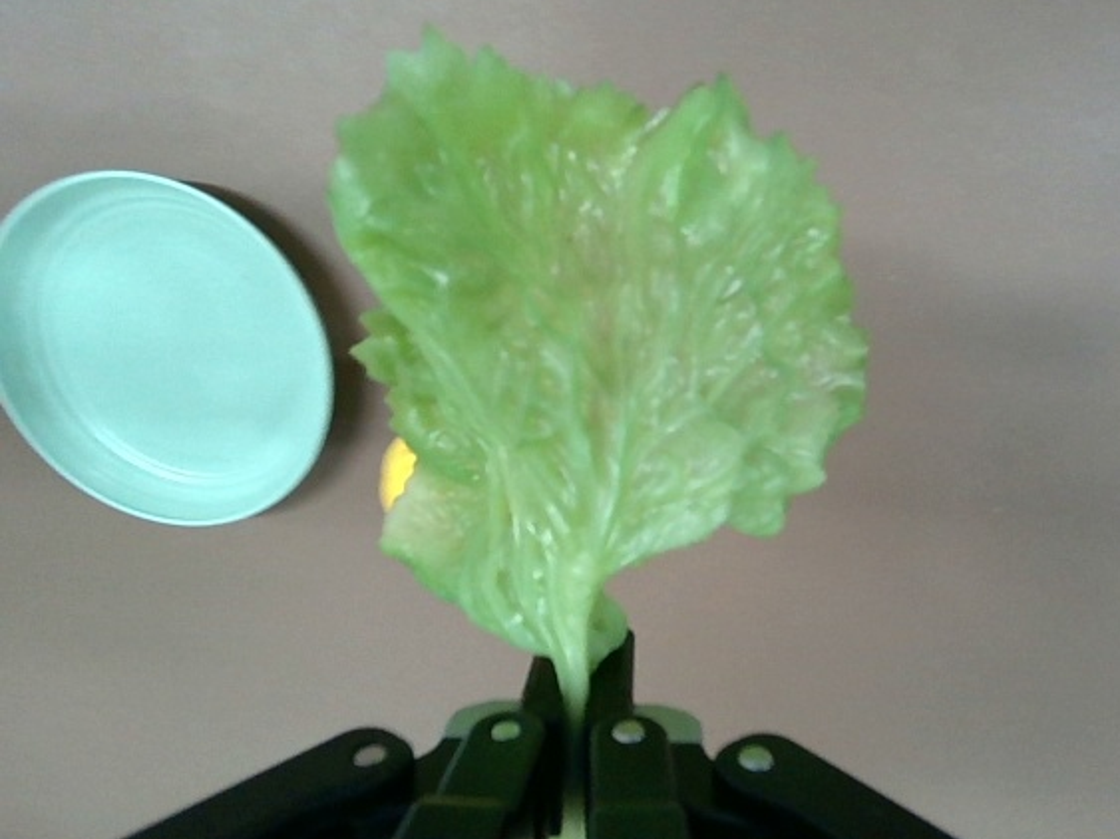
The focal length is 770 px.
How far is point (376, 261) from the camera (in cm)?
13.2
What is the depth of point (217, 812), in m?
0.098
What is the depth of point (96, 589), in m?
0.498
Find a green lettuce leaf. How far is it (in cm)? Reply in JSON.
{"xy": [617, 350], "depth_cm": 13.4}
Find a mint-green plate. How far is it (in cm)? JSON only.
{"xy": [166, 360], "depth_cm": 43.6}
